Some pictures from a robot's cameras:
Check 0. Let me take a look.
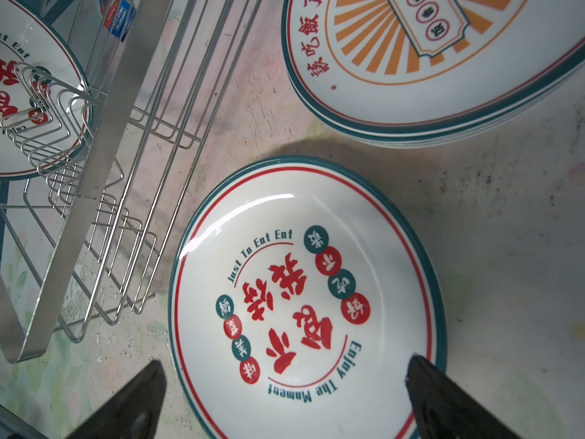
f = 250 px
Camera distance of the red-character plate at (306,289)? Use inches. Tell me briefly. Estimated at 6.9 in.
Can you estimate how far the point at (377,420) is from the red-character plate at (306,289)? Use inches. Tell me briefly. It comes to 3.2 in.
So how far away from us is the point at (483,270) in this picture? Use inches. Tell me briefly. About 5.8 in.
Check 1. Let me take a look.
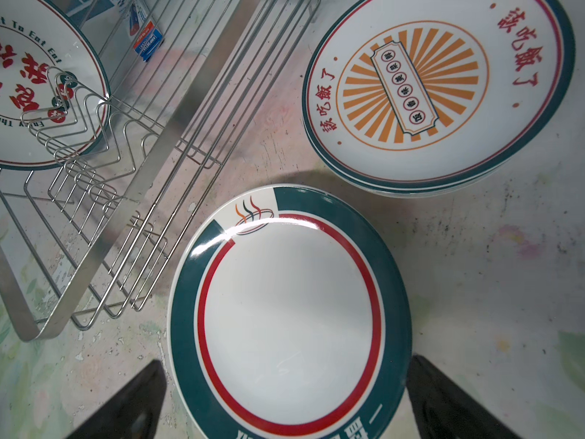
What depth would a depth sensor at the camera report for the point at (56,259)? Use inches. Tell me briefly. 14.4 in.
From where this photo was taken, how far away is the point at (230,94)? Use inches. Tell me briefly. Estimated at 12.5 in.
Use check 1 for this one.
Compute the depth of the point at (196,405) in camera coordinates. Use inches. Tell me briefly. The depth is 7.6 in.
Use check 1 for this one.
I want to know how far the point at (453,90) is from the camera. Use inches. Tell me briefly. It's about 7.8 in away.
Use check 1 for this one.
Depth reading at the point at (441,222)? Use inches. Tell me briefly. About 8.1 in from the camera.
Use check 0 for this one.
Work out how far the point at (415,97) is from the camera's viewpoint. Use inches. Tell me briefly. That's 5.7 in.
